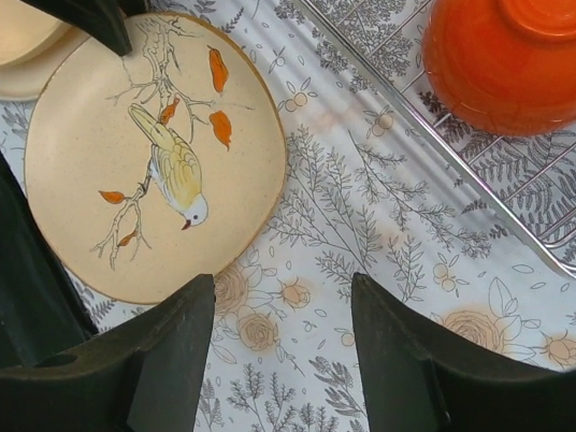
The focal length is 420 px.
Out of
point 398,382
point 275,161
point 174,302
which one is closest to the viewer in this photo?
point 398,382

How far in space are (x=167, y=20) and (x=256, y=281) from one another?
0.633ft

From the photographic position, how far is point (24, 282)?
1.138 feet

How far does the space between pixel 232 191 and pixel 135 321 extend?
20.1cm

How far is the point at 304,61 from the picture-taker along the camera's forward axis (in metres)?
0.299

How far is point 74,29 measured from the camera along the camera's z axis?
1.053ft

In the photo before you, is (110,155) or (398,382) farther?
(110,155)

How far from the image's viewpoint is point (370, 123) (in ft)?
0.943

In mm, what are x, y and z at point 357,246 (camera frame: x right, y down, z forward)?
(47, 21, 286)

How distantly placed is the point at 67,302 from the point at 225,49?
23.3 centimetres

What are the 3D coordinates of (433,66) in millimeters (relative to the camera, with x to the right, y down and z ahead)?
(82, -84, 240)

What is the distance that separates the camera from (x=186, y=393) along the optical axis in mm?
107

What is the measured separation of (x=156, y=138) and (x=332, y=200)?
138 millimetres

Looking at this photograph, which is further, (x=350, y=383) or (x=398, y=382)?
(x=350, y=383)

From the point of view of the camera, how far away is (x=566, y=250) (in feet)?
0.846

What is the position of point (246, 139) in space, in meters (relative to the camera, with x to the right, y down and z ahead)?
(-0.029, -0.053, 0.293)

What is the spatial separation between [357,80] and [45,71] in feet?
0.786

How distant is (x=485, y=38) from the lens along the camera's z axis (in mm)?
206

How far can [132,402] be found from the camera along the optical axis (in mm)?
70

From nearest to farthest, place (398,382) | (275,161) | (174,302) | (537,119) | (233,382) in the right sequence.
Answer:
(398,382)
(174,302)
(537,119)
(275,161)
(233,382)

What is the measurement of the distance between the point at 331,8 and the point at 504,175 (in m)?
0.162

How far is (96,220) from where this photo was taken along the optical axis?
31.8cm

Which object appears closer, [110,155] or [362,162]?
[362,162]
